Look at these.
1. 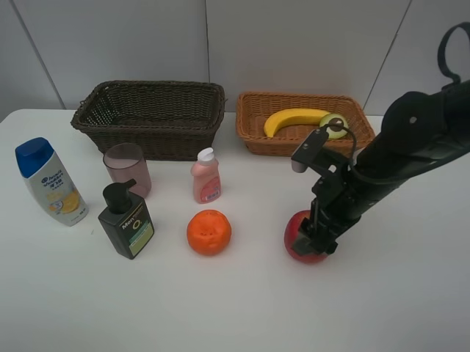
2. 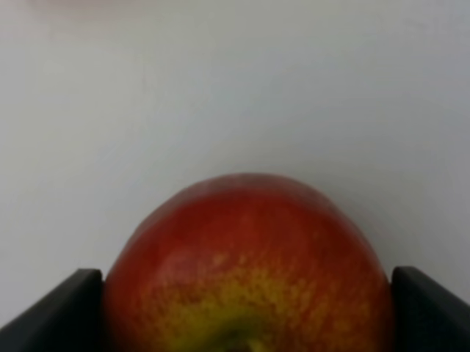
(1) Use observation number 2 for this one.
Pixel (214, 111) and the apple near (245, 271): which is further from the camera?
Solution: The more distant is pixel (214, 111).
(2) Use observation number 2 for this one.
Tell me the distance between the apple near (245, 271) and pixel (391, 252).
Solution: It's about 0.087 meters.
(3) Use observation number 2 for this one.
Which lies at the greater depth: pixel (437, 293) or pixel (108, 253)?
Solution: Probably pixel (108, 253).
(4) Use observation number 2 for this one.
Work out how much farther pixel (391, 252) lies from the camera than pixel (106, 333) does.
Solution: Just about 0.057 meters.
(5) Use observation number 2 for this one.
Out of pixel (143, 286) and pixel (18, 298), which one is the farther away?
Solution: I'd go with pixel (18, 298).
